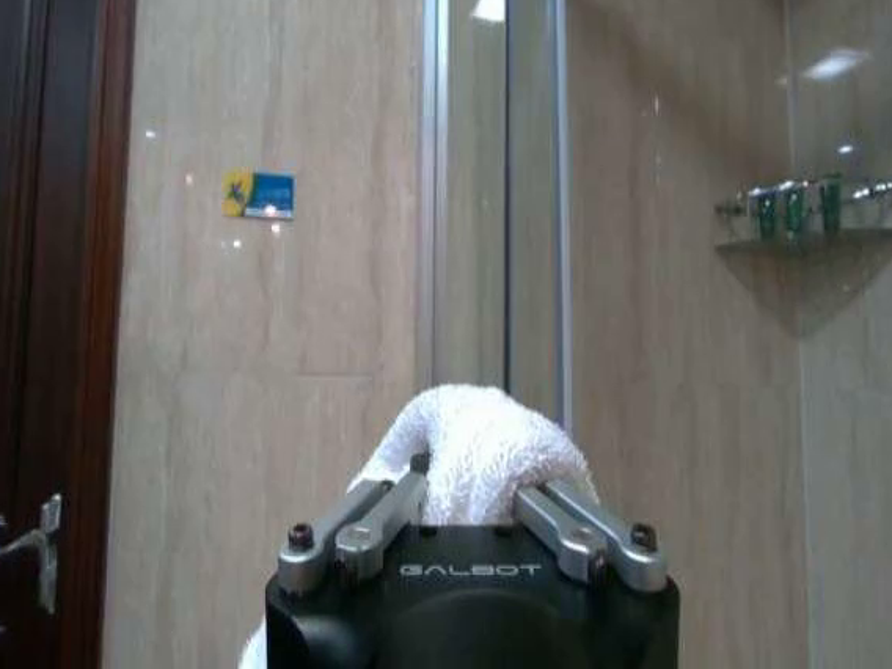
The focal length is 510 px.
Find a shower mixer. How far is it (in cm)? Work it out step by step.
Pixel: (567, 586)
Endpoints: (278, 562), (665, 562)
Size in pixels = 665 − 278 = 387 px
Real size ≈ 9.4 cm
Distance from the camera = focal length × real size ÷ size in pixels = 510 × 9.4 ÷ 387 = 12.4 cm
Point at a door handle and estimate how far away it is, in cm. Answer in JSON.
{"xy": [36, 539], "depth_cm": 88.5}
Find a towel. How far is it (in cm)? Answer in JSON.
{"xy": [490, 448], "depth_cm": 16.9}
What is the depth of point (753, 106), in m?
1.159
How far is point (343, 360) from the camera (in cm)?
93.6
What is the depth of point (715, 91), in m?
1.141
